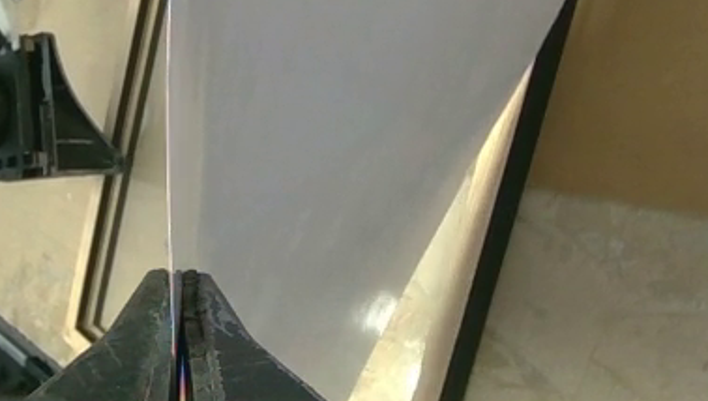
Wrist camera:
Point <649, 128> appears at a camera distance of 36.7 centimetres.
The range from the camera to point <525, 308> is 40.3 centimetres.
Measured from the camera, point <132, 263> is 60.5 centimetres away.
Point <193, 280> has a depth from the camera of 13.0 centimetres.
Looking at point <663, 103> and point <435, 330>, the one further back is point <435, 330>.
